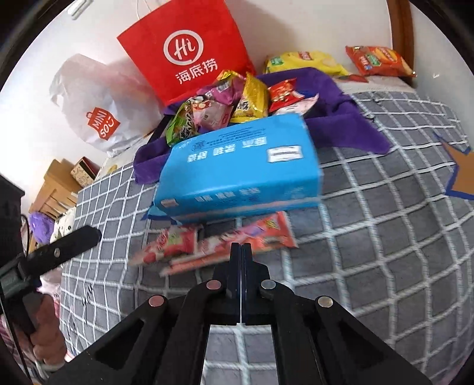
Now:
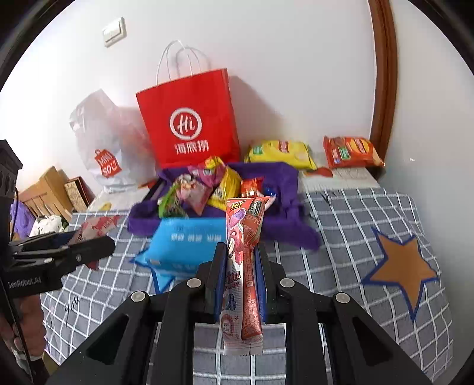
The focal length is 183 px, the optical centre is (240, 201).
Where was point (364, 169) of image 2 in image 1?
[397, 78]
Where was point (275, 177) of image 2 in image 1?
[307, 82]
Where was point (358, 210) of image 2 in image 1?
[411, 112]
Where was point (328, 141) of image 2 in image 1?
[351, 49]
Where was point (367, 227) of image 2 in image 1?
[428, 131]
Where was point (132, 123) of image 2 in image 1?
[121, 71]
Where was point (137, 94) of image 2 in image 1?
[118, 37]
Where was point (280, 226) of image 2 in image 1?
[337, 122]
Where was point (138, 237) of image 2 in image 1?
[150, 186]
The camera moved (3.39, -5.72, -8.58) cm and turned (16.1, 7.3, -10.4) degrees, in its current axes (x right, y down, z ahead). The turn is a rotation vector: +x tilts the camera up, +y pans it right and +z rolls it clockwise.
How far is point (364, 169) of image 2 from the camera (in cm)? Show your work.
Match in image 1: (397, 78)
Lens distortion: too large to triangulate
Estimated depth: about 45.2 cm
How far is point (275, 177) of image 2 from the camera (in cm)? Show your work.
Match in image 1: (307, 82)
Lens distortion: too large to triangulate
Estimated depth: about 43.2 cm
